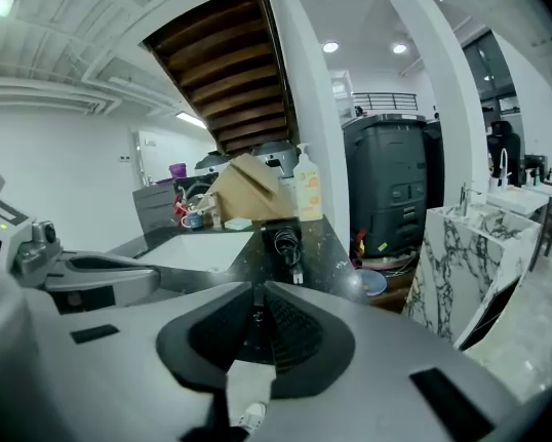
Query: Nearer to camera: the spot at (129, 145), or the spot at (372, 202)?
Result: Going with the spot at (372, 202).
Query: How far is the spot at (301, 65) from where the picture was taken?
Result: 31.9 inches from the camera.
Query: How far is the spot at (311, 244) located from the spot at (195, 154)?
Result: About 161.9 inches.
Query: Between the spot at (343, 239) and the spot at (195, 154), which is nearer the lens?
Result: Going with the spot at (343, 239).
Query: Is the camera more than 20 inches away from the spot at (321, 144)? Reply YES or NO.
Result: YES
